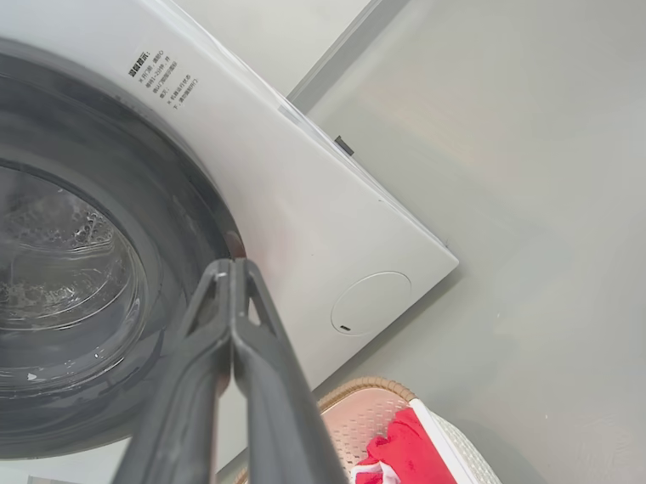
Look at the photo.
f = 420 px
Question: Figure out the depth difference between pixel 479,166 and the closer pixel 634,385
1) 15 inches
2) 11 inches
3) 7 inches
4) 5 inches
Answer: 2

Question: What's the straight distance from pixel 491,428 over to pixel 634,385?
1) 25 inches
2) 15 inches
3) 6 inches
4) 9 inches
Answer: 3

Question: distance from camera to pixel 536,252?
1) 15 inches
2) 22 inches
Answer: 2

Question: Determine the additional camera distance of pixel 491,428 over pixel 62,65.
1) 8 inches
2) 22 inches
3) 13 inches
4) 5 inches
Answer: 1

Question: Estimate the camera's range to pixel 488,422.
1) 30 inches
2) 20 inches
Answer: 2

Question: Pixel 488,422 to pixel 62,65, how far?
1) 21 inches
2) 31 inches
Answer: 1

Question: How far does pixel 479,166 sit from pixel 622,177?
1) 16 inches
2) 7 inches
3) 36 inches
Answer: 2

